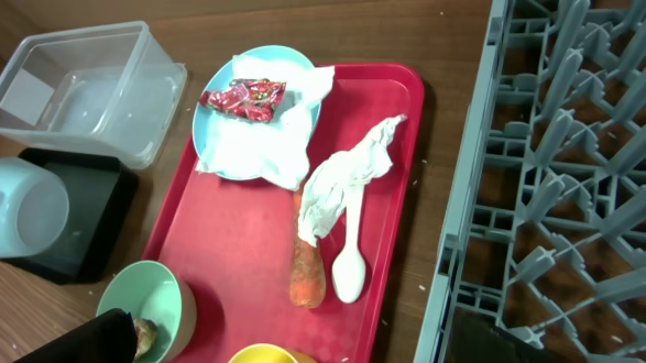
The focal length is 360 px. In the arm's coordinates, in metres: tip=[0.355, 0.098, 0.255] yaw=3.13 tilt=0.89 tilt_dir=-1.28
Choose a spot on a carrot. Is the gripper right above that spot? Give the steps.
Carrot: pixel (307, 274)
Spot straight below the gripper: (391, 343)
Offset right in the picture ≈ -0.069 m
Offset up in the picture ≈ 0.061 m
Picture right, in the arm's axes = (cos(yaw), sin(yaw)) = (cos(3.13), sin(3.13)) = (-1.000, 0.012)
Picture up, in the arm's axes = (-sin(yaw), cos(yaw)) = (-0.012, -1.000)
Move = offset right × picture right + offset up × picture up = -0.069 × (-1.000, 0.012) + 0.061 × (-0.012, -1.000) = (0.068, -0.062) m
Goal = tip + move = (0.355, 0.098) + (0.068, -0.062) = (0.423, 0.036) m
Length of the move = √(0.068² + (-0.062)²) = 0.092 m
Lined up (within 0.02 m)? 0.092 ≥ 0.02, so no
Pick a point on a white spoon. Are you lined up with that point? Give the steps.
White spoon: pixel (349, 264)
Spot straight below the gripper: (391, 343)
Offset right in the picture ≈ -0.033 m
Offset up in the picture ≈ 0.074 m
Picture right, in the arm's axes = (cos(yaw), sin(yaw)) = (cos(3.13), sin(3.13)) = (-1.000, 0.012)
Picture up, in the arm's axes = (-sin(yaw), cos(yaw)) = (-0.012, -1.000)
Move = offset right × picture right + offset up × picture up = -0.033 × (-1.000, 0.012) + 0.074 × (-0.012, -1.000) = (0.032, -0.074) m
Goal = tip + move = (0.355, 0.098) + (0.032, -0.074) = (0.387, 0.024) m
Length of the move = √(0.032² + (-0.074)²) = 0.081 m
Lined up (within 0.02 m)? 0.081 ≥ 0.02, so no
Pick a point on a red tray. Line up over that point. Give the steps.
Red tray: pixel (221, 238)
Spot straight below the gripper: (391, 343)
Offset right in the picture ≈ -0.188 m
Offset up in the picture ≈ 0.119 m
Picture right, in the arm's axes = (cos(yaw), sin(yaw)) = (cos(3.13), sin(3.13)) = (-1.000, 0.012)
Picture up, in the arm's axes = (-sin(yaw), cos(yaw)) = (-0.012, -1.000)
Move = offset right × picture right + offset up × picture up = -0.188 × (-1.000, 0.012) + 0.119 × (-0.012, -1.000) = (0.187, -0.121) m
Goal = tip + move = (0.355, 0.098) + (0.187, -0.121) = (0.542, -0.023) m
Length of the move = √(0.187² + (-0.121)²) = 0.223 m
Lined up before the move (within 0.02 m)? 0.223 ≥ 0.02, so no
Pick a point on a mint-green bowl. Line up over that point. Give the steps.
Mint-green bowl: pixel (145, 290)
Spot straight below the gripper: (391, 343)
Offset right in the picture ≈ -0.283 m
Offset up in the picture ≈ 0.059 m
Picture right, in the arm's axes = (cos(yaw), sin(yaw)) = (cos(3.13), sin(3.13)) = (-1.000, 0.012)
Picture up, in the arm's axes = (-sin(yaw), cos(yaw)) = (-0.012, -1.000)
Move = offset right × picture right + offset up × picture up = -0.283 × (-1.000, 0.012) + 0.059 × (-0.012, -1.000) = (0.282, -0.062) m
Goal = tip + move = (0.355, 0.098) + (0.282, -0.062) = (0.637, 0.036) m
Length of the move = √(0.282² + (-0.062)²) = 0.289 m
Lined up before the move (within 0.02 m)? 0.289 ≥ 0.02, so no
